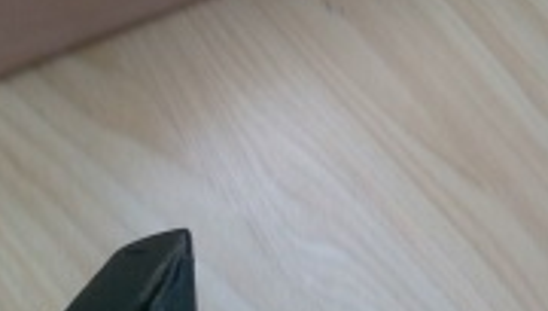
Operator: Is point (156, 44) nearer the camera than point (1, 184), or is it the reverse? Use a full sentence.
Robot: Between point (156, 44) and point (1, 184), the one that comes first in depth is point (1, 184).
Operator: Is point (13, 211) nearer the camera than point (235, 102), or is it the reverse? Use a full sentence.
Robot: Between point (13, 211) and point (235, 102), the one that comes first in depth is point (13, 211).
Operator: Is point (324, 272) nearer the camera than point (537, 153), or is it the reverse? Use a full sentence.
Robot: Between point (324, 272) and point (537, 153), the one that comes first in depth is point (324, 272).
